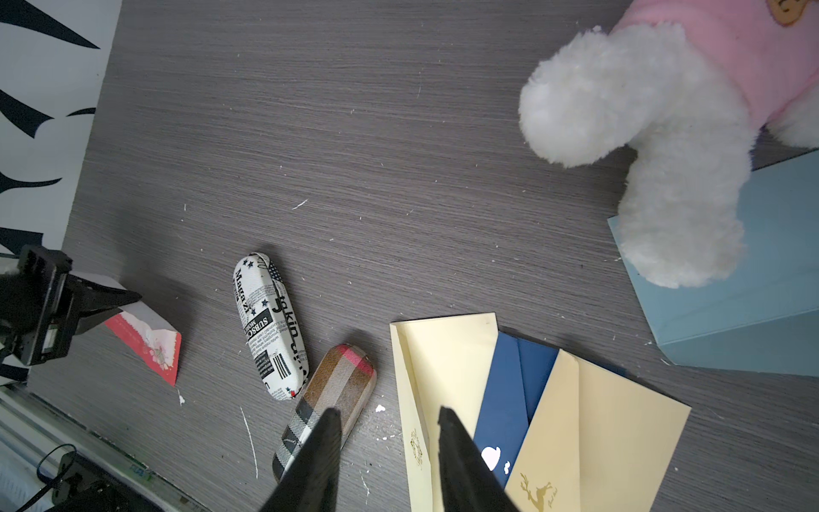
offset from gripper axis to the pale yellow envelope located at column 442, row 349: Right 4.6cm, down 11.9cm.
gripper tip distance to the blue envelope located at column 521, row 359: 21.4cm.
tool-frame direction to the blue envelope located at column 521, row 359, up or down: Down.
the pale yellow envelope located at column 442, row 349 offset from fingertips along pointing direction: 16.0cm.
